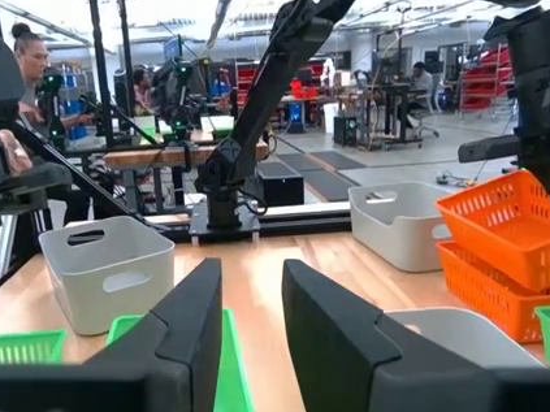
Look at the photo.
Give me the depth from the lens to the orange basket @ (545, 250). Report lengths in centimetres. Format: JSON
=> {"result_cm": 37.1}
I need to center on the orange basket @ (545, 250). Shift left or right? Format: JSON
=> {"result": "right"}
